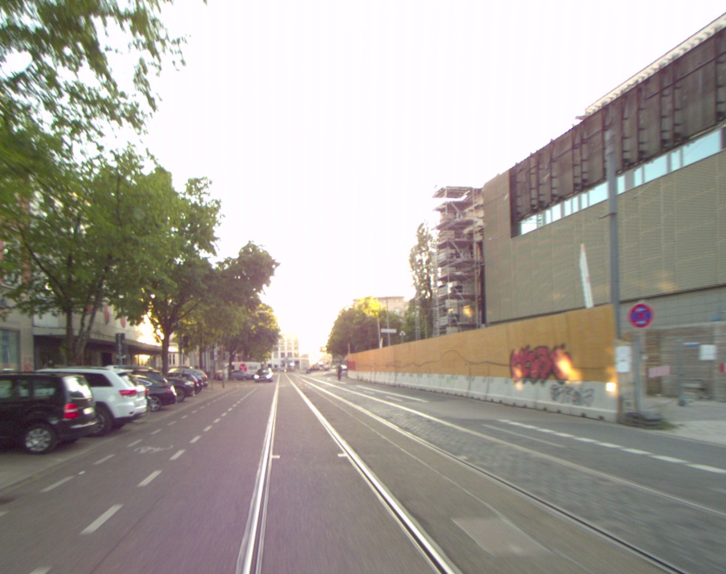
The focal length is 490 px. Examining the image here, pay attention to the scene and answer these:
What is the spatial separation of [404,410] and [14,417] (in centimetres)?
1189

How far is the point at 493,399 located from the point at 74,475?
16.4m

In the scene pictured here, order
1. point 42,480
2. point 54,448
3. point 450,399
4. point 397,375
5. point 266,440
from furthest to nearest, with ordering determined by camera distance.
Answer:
point 397,375
point 450,399
point 266,440
point 54,448
point 42,480

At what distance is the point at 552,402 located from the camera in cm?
1630

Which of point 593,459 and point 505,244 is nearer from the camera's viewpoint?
point 593,459

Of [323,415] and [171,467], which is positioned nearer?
[171,467]

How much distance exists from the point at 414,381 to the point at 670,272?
55.0 ft

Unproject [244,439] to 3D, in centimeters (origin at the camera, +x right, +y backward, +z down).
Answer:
(-278, -1086, 353)

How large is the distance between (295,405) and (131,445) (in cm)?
986

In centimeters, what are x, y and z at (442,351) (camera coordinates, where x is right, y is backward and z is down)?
(394, -2679, 346)

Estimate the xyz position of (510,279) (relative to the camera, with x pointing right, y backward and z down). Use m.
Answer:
(13.04, -49.64, -0.31)

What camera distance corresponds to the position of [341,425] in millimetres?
13365

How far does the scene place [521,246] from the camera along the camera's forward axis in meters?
48.6

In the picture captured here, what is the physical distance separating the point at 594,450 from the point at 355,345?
69.5m

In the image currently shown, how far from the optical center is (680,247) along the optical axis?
112ft

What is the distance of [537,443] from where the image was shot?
10463mm

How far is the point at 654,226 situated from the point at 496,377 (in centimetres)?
2115

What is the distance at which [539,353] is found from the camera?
1726 centimetres

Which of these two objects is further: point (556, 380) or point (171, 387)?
point (171, 387)

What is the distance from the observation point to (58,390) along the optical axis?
8.91m

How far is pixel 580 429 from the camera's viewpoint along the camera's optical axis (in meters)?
12.8

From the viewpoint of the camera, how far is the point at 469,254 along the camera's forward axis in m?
54.5

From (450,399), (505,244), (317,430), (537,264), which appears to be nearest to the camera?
(317,430)
